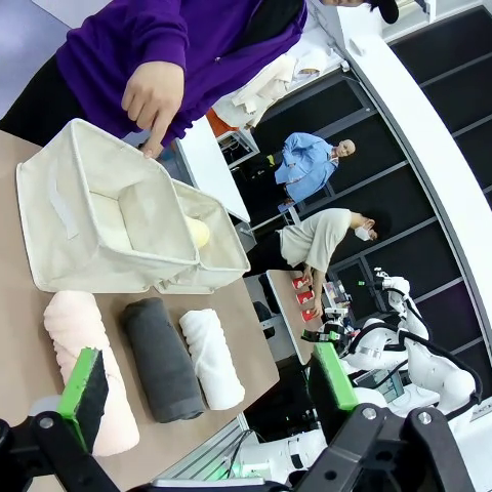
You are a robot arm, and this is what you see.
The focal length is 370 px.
The range from the camera to the pale pink towel near <73, 317> is 44.0 cm.
Out of the white towel near <222, 388> and the grey towel near <164, 364>, the one further from the camera is the white towel.
A grasp on the grey towel near <164, 364> requires a jaw opening of about 8.5 cm.
